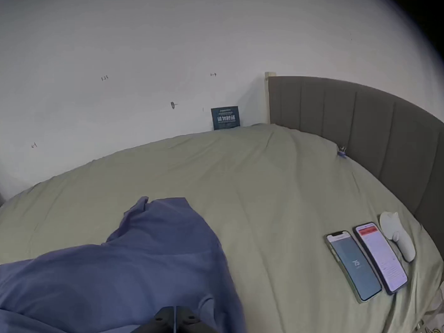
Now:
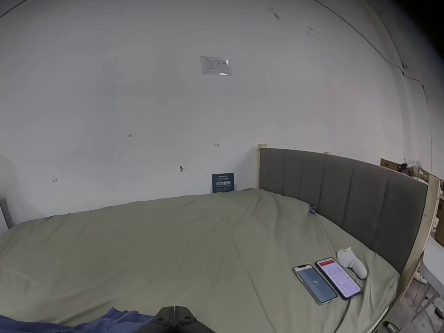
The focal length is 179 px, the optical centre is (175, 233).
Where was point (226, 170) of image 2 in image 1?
[228, 104]
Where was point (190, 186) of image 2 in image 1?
[187, 124]
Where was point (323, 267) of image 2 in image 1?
[364, 237]
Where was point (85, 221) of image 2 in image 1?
[64, 183]
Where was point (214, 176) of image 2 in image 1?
[214, 111]
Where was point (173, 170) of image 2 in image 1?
[163, 108]
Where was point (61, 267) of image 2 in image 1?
[29, 247]
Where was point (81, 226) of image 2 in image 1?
[59, 190]
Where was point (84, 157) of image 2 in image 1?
[59, 113]
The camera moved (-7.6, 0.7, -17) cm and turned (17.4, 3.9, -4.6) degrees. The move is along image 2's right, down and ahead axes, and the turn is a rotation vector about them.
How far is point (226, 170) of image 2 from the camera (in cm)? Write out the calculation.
Same point in image 1: (228, 104)
Lens distortion: too large to triangulate
Depth by eye ≈ 124.8 cm
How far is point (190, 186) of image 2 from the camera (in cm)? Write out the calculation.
Same point in image 1: (187, 124)
Lens distortion: too large to triangulate
Depth by eye ≈ 127.7 cm
